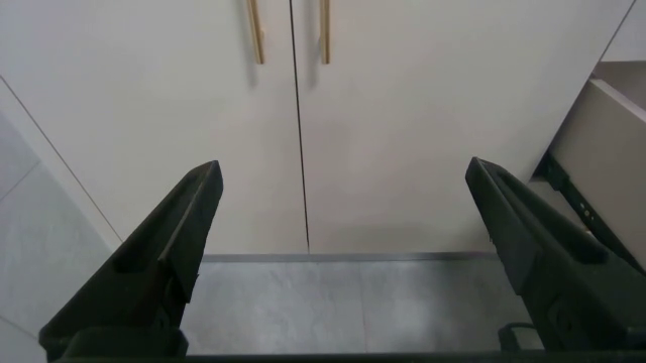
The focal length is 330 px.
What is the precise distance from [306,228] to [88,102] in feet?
1.416

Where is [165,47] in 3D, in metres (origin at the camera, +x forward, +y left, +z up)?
(0.425, 0.201, 0.176)

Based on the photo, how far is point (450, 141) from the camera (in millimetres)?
541

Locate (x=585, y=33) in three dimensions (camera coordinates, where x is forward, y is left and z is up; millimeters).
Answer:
(424, -343, 195)

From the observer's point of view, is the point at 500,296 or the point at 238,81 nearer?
the point at 238,81

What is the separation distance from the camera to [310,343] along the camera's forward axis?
73.1 centimetres

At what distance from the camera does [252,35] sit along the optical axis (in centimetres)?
38.2

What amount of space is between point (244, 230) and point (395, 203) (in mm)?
314

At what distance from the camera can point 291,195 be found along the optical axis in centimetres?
62.4

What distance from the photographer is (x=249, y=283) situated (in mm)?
832

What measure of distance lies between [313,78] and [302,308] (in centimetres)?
55.5

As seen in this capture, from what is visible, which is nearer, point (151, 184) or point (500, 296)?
point (151, 184)

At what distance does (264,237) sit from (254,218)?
68 mm

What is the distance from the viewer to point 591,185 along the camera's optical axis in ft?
1.616

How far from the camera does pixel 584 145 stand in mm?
504

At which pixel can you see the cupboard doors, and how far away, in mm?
[405, 101], 487 mm

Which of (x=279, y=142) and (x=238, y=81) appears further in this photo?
(x=279, y=142)

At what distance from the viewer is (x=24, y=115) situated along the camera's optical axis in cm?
49.2
